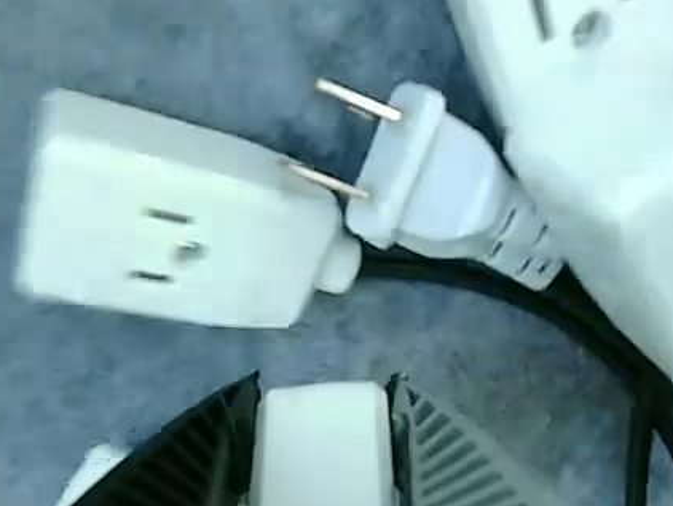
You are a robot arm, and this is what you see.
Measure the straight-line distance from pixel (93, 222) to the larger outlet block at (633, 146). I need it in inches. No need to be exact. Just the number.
3

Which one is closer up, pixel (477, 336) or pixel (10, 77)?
pixel (10, 77)

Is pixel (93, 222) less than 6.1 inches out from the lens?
Yes

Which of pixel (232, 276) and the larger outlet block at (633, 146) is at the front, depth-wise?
larger outlet block at (633, 146)

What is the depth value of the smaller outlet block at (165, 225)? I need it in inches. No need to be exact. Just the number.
4

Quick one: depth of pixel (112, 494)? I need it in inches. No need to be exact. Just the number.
4

